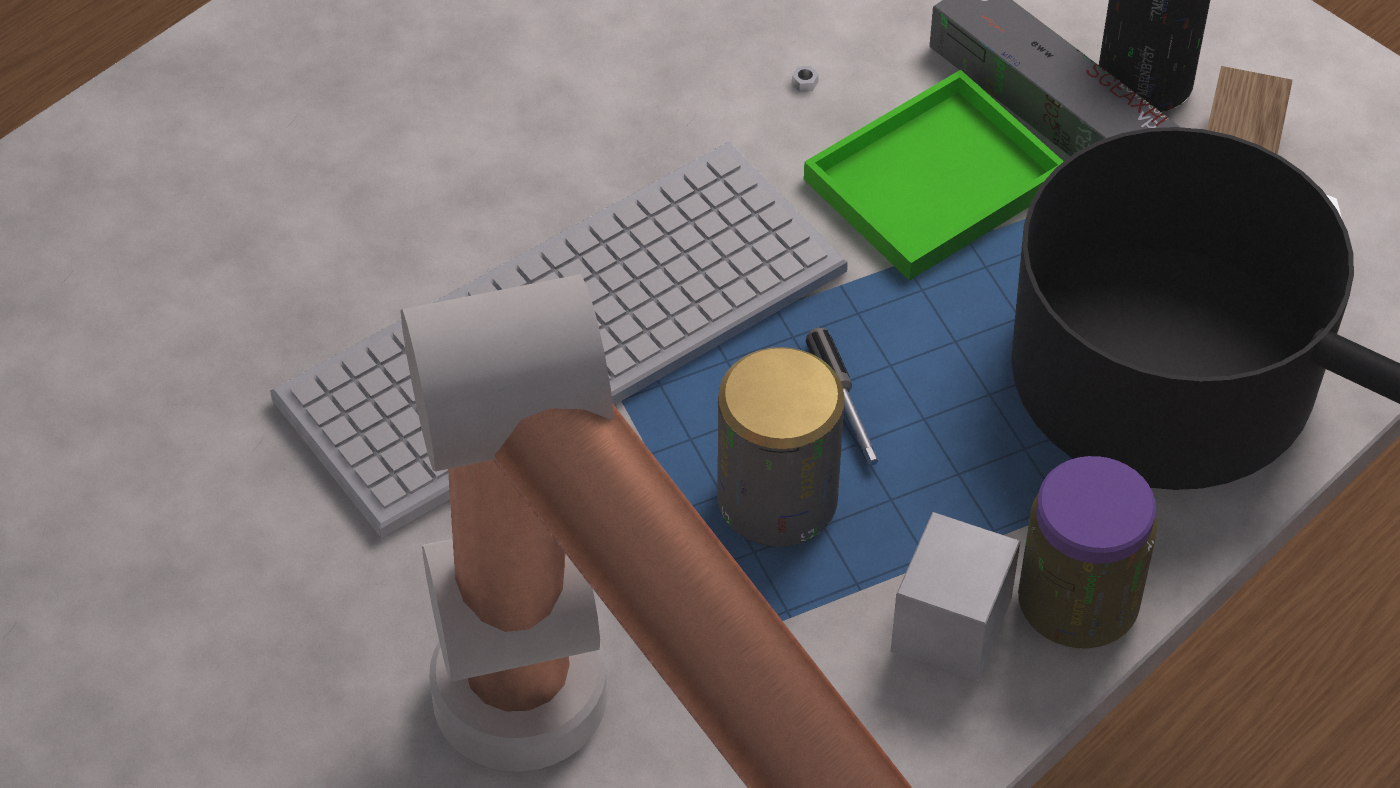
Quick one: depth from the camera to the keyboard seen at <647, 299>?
1.87 meters
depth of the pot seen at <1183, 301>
1.88 meters
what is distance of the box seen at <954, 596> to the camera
1.68 meters
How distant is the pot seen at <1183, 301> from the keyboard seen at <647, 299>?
0.35 meters
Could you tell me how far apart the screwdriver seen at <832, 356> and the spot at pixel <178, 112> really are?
0.49 meters
